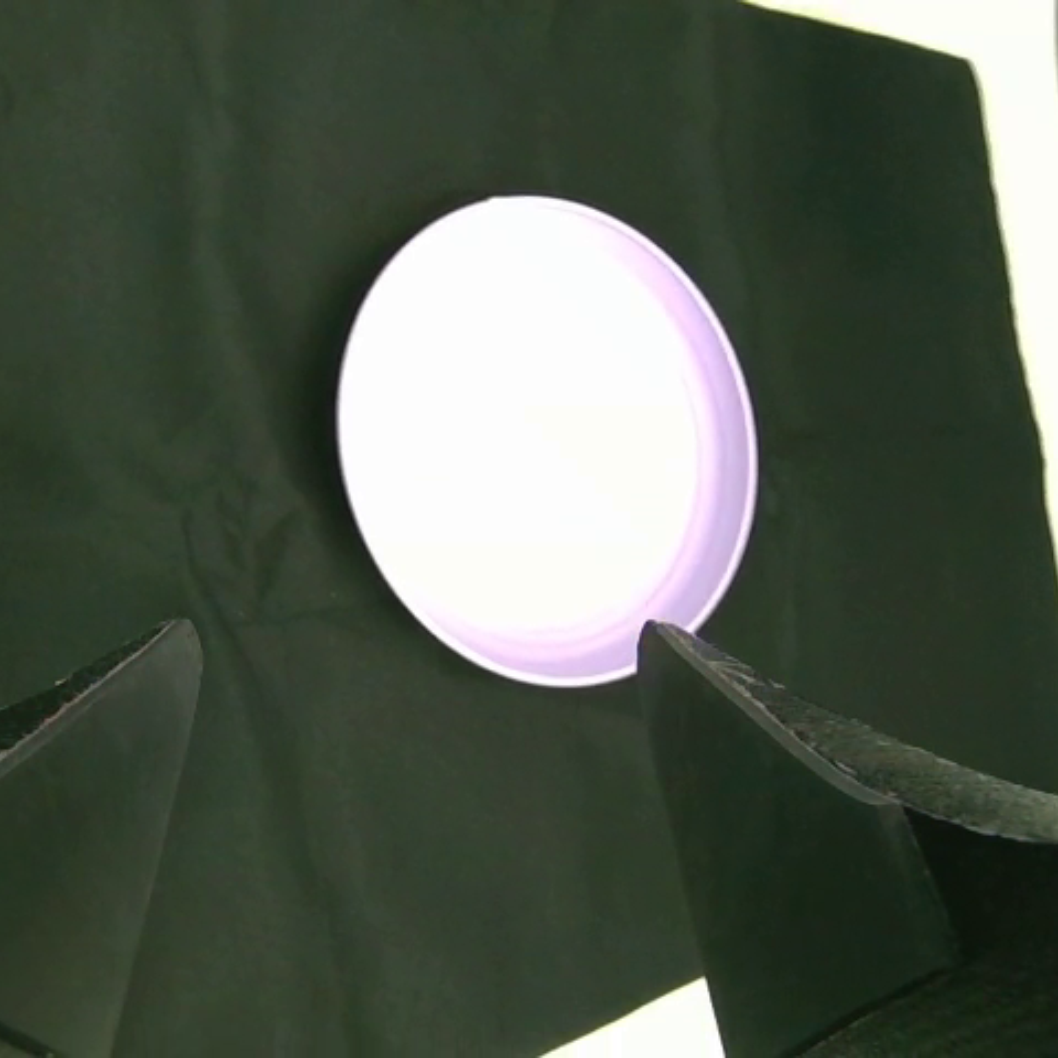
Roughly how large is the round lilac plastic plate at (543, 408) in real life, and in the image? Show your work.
True size ≈ 19.8 cm
Edges: (546, 199), (546, 684)
Size in the image = 684 − 199 = 485 px
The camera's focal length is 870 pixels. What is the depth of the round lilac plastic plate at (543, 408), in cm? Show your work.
Distance = focal length × true size ÷ size in the image = 870 × 19.8 ÷ 485 = 35.5 cm
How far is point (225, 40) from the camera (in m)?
0.325
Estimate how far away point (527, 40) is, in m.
0.384
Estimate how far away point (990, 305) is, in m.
0.515
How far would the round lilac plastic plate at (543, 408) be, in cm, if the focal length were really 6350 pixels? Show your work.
Distance = focal length × true size ÷ size in the image = 6350 × 19.8 ÷ 485 = 259.2 cm
